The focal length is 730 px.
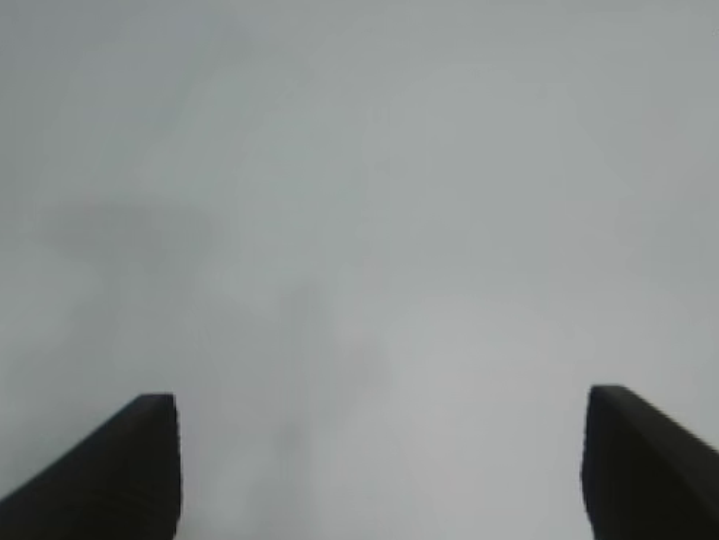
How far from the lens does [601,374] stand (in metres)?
0.384

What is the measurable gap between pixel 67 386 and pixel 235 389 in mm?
84

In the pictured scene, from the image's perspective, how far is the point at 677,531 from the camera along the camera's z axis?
0.090 m

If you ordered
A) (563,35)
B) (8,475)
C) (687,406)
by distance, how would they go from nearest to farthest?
(8,475) < (687,406) < (563,35)

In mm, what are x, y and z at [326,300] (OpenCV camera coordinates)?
(-18, 17, 404)

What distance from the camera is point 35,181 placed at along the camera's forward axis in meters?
0.443

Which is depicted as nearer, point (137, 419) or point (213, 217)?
point (137, 419)

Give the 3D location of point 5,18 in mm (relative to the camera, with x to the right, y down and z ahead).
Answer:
(-254, -181, 523)

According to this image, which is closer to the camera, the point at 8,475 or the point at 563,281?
the point at 8,475

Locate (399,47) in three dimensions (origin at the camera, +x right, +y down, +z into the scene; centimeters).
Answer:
(2.9, -16.0, 51.9)

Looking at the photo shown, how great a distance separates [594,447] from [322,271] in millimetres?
307

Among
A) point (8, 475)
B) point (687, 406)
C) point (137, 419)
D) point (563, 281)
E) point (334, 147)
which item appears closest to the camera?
point (137, 419)

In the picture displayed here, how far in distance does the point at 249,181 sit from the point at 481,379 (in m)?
0.185

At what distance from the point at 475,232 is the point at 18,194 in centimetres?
27.4

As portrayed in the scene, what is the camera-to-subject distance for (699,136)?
1.573ft

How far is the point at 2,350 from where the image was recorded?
38.3 centimetres

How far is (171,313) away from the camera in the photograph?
0.397 m

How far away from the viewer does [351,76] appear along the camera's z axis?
0.501m

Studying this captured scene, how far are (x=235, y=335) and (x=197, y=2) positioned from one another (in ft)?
0.928

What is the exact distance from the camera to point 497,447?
362 millimetres

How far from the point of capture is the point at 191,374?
378mm

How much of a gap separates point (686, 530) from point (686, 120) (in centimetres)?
45.7
